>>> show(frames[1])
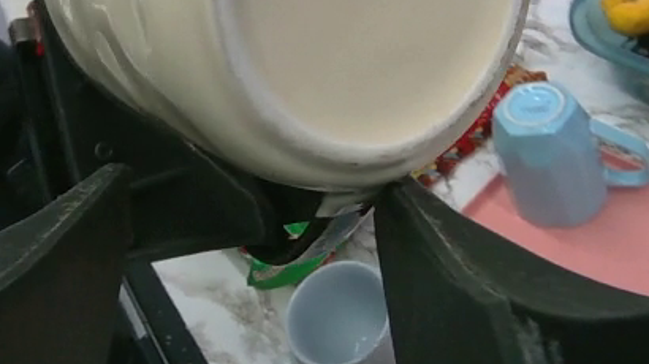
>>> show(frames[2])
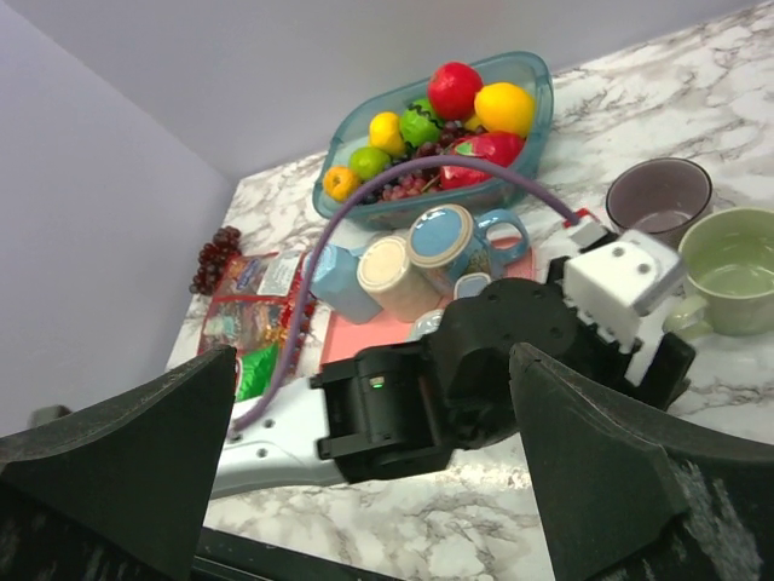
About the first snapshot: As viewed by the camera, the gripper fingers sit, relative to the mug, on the left.
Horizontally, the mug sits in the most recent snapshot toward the right.
